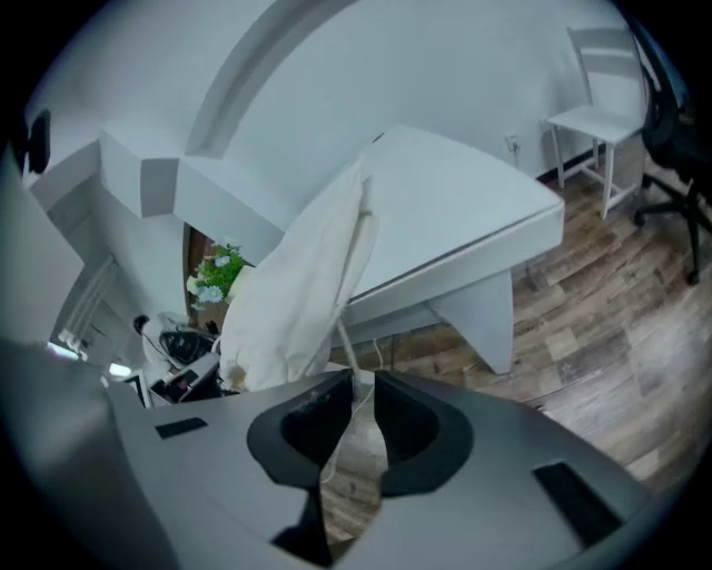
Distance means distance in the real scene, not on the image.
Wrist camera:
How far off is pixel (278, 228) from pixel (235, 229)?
Around 29.7 cm.
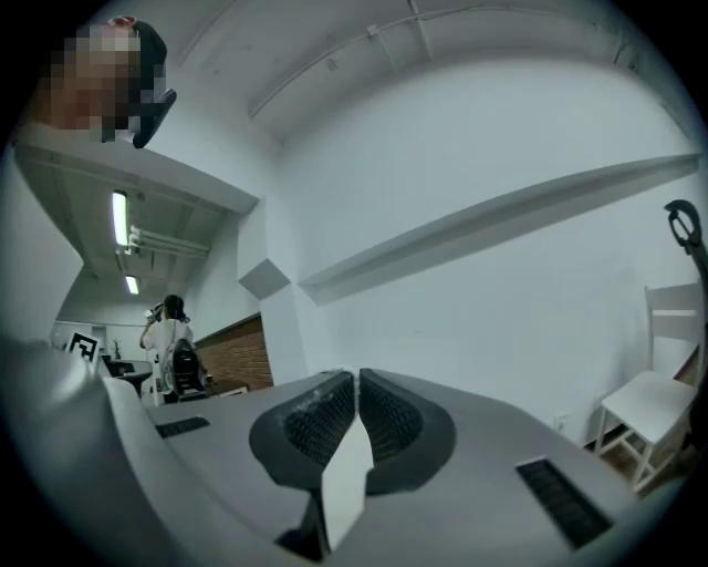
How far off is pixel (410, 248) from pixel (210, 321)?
Around 272.2 cm.
